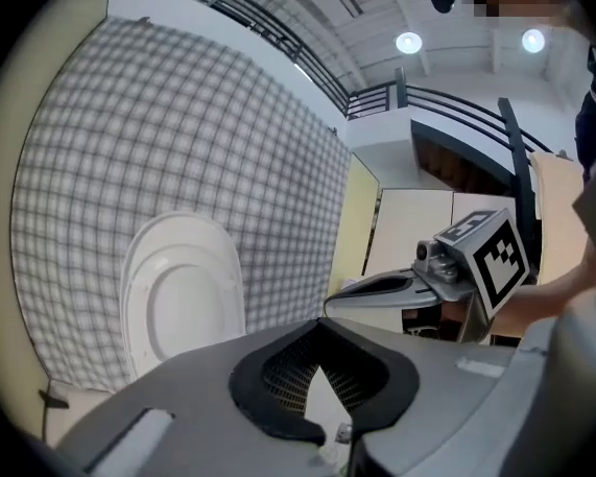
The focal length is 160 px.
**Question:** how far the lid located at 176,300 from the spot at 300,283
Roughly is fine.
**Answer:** Estimated: 77 cm.

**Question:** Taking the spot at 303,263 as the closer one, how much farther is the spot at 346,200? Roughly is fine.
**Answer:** By about 26 cm.

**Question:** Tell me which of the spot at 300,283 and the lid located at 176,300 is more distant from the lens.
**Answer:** I'd go with the spot at 300,283.

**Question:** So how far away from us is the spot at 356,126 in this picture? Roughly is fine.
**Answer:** 222 cm from the camera.

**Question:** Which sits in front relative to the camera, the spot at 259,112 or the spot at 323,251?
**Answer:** The spot at 259,112 is closest.

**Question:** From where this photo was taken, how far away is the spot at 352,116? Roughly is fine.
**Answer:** That's 246 cm.

